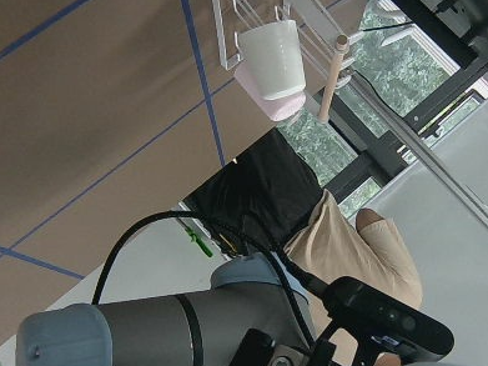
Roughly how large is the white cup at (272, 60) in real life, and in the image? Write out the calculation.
Actual size ≈ 8.6 cm
Opposite edges: (265, 25), (281, 97)
Size in pixels = sqrt((281 - 265)^2 + (97 - 25)^2) = 74 px
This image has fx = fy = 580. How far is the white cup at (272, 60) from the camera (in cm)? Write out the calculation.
Depth = focal length * actual size / size in pixels = 580 * 8.6 / 74 = 67.4 cm
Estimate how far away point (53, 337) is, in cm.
38.3
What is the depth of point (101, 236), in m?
1.136
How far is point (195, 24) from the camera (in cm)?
76.1
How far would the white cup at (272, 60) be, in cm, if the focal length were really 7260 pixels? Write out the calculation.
Depth = focal length * actual size / size in pixels = 7260 * 8.6 / 74 = 843.7 cm
